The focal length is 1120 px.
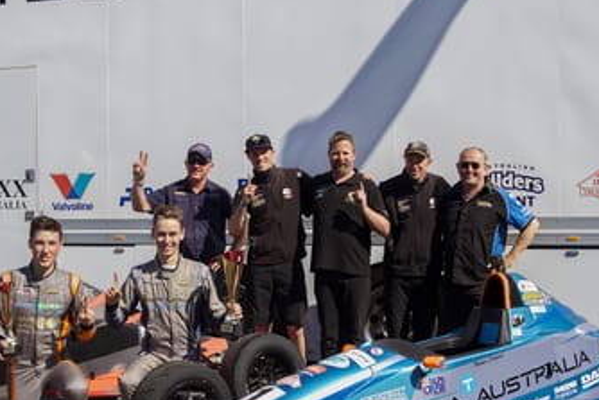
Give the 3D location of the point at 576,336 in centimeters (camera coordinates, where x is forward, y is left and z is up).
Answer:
(628, -153, -76)

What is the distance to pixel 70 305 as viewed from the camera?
6539 mm

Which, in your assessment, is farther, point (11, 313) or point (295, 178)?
point (295, 178)

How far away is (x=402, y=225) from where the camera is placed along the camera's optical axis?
7546mm

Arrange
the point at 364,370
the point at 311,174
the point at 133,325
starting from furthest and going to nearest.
the point at 311,174, the point at 133,325, the point at 364,370

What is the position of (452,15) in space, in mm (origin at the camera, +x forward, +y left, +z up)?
(8187, -1096, 1322)

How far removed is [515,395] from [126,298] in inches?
90.3

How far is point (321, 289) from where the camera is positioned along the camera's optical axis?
24.4 feet

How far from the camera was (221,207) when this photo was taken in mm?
7882

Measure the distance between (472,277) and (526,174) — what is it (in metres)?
1.19

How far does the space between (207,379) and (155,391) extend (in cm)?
30

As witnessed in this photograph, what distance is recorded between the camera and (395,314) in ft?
24.7

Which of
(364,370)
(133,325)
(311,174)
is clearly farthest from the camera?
(311,174)

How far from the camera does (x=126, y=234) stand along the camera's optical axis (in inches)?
353

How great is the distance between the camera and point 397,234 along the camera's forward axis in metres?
7.57

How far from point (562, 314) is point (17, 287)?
10.3 feet

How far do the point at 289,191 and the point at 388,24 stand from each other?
1.57 meters

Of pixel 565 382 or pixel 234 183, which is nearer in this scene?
pixel 565 382

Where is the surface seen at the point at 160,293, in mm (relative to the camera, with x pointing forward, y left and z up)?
(6562, 820, -550)

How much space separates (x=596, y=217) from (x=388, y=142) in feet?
5.13

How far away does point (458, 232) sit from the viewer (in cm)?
721

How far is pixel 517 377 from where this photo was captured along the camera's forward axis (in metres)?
5.96

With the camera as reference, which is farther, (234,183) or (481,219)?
(234,183)
